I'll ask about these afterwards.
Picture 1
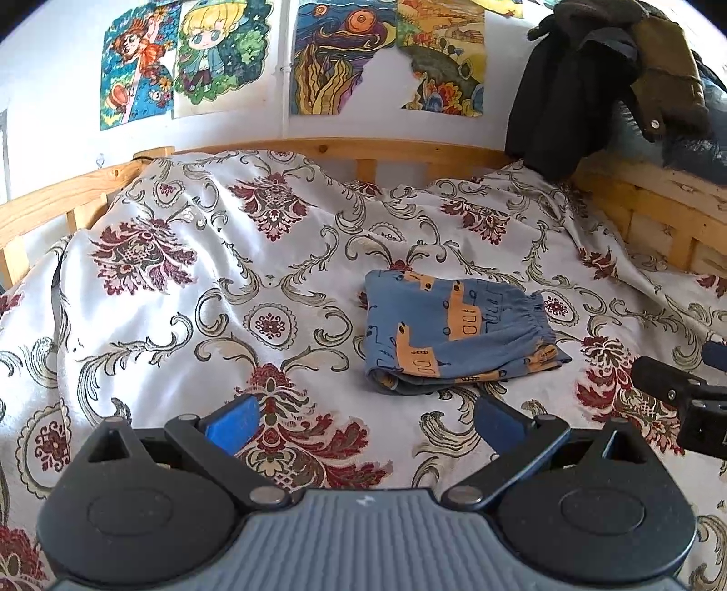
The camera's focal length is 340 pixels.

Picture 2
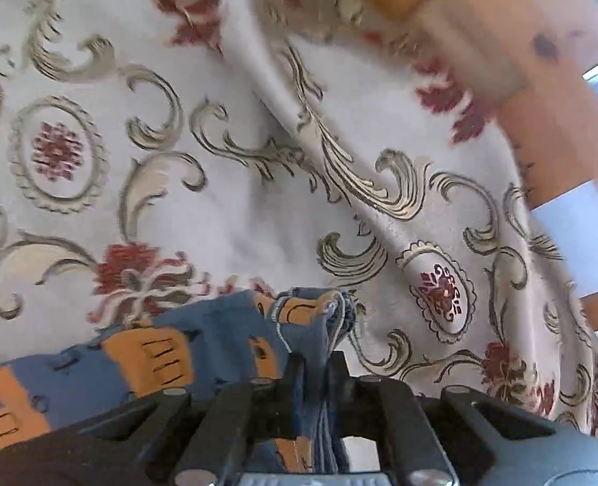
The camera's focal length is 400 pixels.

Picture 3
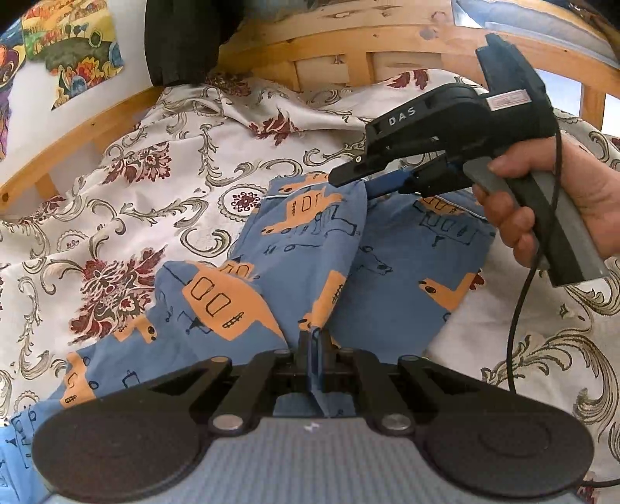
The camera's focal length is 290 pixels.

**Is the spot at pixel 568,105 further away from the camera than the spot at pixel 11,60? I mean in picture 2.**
yep

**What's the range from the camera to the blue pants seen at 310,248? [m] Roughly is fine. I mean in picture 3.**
0.24 metres

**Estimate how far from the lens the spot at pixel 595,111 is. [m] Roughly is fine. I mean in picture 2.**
0.32 metres

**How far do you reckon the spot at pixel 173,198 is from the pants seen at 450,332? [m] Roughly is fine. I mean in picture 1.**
0.46 metres

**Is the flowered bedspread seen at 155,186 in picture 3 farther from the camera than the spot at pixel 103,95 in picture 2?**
yep

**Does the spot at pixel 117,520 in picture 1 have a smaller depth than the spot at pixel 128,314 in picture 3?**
yep

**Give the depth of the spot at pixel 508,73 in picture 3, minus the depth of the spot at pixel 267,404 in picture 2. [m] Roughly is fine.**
0.03 metres

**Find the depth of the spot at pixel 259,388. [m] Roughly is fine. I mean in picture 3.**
0.07 metres

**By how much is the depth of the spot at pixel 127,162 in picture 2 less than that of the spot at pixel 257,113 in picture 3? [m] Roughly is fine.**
0.20 metres

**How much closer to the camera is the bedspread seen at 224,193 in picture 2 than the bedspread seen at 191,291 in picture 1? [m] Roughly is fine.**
0.09 metres

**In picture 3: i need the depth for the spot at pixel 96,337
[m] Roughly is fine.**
0.24 metres

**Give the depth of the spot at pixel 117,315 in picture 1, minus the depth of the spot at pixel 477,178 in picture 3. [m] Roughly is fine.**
0.10 metres

